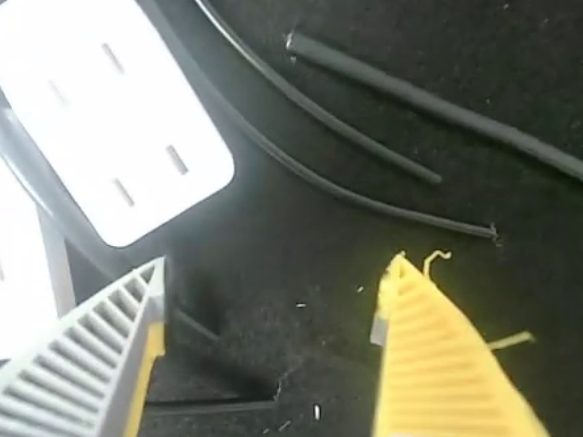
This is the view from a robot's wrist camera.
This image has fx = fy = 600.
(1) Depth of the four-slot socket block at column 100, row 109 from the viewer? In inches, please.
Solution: 4.5
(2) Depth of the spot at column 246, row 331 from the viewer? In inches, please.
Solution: 5.9
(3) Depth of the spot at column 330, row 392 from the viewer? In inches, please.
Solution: 6.2
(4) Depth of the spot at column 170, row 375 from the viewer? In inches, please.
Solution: 5.9
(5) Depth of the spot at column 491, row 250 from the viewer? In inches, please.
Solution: 6.0
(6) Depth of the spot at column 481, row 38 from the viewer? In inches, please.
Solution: 5.5
